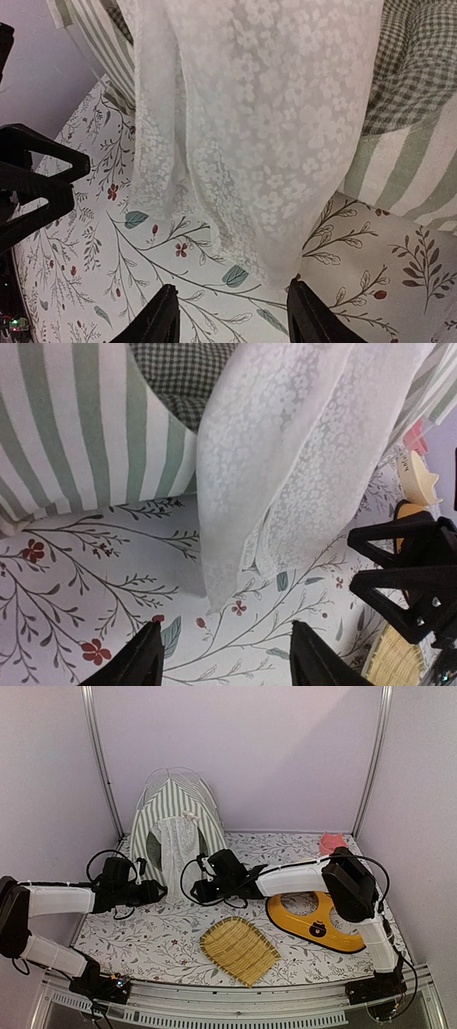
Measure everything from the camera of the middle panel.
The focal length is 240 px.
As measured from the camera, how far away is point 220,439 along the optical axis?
10.0cm

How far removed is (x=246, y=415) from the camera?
9.2 cm

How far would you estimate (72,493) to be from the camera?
0.111 metres

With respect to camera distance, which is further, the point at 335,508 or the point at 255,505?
the point at 335,508

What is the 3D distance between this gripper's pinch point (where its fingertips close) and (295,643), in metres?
0.029

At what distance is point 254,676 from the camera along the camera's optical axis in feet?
0.543

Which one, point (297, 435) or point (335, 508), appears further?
point (335, 508)

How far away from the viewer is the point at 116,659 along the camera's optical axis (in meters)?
0.062

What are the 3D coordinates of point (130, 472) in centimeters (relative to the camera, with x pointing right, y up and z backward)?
(-4.6, 1.9, -11.1)

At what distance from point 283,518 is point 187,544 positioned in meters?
0.071

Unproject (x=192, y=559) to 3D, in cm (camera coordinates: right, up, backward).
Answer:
(-2.4, -3.5, -17.3)

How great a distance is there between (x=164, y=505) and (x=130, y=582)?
61 mm

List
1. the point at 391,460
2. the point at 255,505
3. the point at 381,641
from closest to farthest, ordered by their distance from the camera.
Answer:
the point at 255,505 < the point at 381,641 < the point at 391,460

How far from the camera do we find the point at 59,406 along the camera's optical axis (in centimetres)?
6.5

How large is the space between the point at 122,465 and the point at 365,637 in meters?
0.313

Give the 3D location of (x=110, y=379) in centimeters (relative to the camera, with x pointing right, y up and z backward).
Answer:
(-3.9, 4.4, -6.7)

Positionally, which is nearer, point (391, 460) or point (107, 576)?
point (107, 576)

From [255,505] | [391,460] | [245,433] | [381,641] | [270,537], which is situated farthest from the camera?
[391,460]

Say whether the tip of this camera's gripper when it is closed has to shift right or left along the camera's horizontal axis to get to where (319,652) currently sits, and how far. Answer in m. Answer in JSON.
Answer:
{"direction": "right", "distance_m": 0.030}

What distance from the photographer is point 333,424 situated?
0.374ft

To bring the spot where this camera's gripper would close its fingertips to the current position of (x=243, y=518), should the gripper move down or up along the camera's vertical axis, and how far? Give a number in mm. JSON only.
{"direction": "up", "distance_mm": 49}

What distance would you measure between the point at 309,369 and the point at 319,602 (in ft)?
0.683

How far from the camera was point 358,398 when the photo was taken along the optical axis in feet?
0.346

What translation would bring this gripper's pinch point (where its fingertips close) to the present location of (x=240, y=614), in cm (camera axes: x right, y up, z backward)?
(1.0, -2.8, -8.3)

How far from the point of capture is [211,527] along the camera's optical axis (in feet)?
0.416

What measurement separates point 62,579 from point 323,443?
0.176 m

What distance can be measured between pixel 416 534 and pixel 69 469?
246 millimetres
